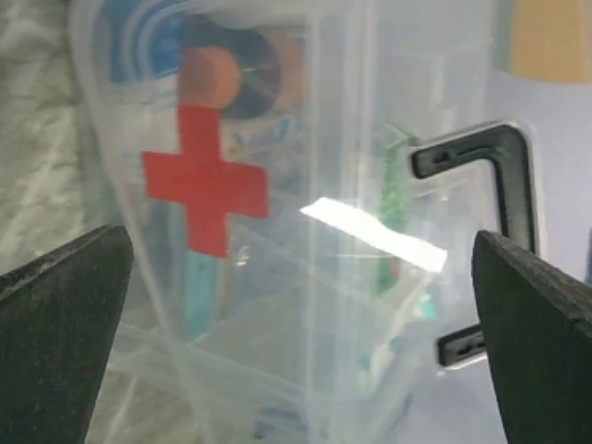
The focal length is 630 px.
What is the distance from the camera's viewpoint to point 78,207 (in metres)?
0.262

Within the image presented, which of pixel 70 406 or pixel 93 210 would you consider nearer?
pixel 70 406

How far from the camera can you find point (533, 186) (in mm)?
197

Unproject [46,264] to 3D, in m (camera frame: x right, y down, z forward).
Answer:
(-0.046, 0.008, 0.118)

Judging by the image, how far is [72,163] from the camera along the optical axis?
25.4 centimetres

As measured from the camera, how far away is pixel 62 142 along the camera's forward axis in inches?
9.73

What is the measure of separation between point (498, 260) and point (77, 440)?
0.298 ft

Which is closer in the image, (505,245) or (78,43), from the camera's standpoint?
(505,245)

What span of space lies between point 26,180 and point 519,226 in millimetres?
178

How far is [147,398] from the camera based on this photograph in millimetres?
332

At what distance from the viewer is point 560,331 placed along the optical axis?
0.313 ft

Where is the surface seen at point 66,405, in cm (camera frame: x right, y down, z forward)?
(-4.2, 3.4, 12.0)

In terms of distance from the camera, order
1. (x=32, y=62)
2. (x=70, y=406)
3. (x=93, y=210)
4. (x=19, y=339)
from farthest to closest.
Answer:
(x=93, y=210)
(x=32, y=62)
(x=70, y=406)
(x=19, y=339)

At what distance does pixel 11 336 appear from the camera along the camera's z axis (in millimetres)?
98

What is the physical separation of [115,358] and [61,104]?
0.124 m

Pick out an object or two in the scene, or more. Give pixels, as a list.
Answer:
- kit (357, 198)

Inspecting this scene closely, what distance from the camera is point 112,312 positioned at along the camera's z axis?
14.3cm

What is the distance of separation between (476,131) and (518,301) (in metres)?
0.084
